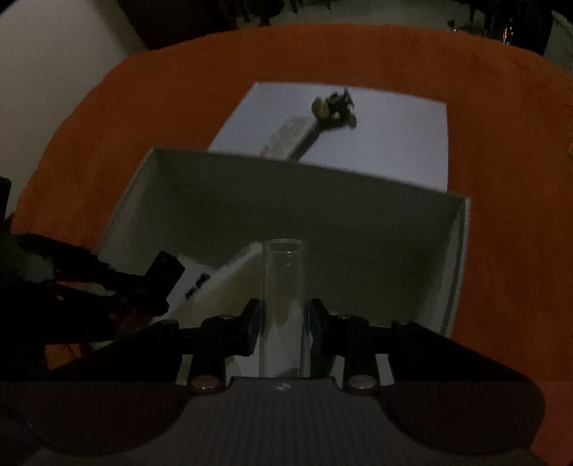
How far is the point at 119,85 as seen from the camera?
30.50 inches

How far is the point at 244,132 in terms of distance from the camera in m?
0.425

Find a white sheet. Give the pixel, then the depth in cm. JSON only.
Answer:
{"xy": [394, 133], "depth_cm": 35.4}

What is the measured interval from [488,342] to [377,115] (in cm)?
35.9

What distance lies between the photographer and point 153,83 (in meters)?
0.690

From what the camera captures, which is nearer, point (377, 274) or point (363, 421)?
point (363, 421)

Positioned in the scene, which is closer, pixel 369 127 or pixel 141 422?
pixel 141 422

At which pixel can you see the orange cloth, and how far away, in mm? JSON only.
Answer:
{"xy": [179, 90], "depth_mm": 615}

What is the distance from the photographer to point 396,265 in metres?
0.304

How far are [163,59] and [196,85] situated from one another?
40.7 centimetres

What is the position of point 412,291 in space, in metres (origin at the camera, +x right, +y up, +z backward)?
(0.144, -0.055, -0.291)

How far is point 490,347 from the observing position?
0.236 meters

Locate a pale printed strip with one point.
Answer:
(287, 138)

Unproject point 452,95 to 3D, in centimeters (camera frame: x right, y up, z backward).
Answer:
(30.1, 27.7, -37.3)

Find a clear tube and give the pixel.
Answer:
[285, 287]

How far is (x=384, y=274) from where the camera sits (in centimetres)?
30.7

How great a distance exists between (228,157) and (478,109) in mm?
442

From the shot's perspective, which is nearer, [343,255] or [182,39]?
[343,255]

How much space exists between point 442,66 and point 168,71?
81.9 cm

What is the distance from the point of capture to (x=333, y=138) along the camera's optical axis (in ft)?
1.222

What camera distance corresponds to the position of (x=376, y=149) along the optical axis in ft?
1.154
